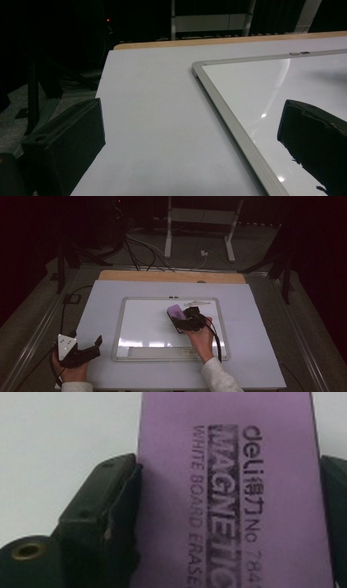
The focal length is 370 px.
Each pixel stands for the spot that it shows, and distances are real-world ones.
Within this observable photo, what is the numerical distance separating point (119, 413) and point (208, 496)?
153mm

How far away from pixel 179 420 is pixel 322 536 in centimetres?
4.5

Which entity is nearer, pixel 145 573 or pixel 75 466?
pixel 145 573

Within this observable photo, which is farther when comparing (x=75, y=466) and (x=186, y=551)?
(x=75, y=466)

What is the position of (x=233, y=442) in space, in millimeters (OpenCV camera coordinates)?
(15, -12, 90)

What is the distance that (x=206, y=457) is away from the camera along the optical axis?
0.091 m

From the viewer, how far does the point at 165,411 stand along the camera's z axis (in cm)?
9.7

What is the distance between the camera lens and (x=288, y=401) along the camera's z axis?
91 mm

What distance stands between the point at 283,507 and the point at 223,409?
2.9cm

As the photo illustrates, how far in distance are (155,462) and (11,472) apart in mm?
162

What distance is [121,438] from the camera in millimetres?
218

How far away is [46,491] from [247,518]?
157 mm

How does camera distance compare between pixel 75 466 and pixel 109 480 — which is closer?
pixel 109 480

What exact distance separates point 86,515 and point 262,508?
3.9 cm

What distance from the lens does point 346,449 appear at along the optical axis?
182 millimetres

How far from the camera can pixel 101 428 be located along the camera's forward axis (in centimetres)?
22.4

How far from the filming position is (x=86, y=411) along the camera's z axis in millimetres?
234

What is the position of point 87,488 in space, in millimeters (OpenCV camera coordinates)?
(-19, 0, 83)

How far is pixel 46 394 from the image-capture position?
0.818 feet

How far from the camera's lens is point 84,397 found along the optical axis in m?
0.239

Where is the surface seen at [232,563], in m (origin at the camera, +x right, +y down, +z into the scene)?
(0.013, 0.016, 0.082)
